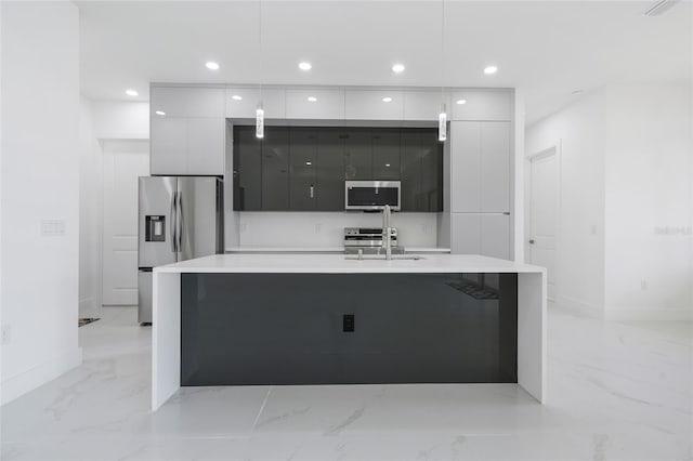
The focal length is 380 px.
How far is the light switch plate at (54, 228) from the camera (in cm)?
254.1
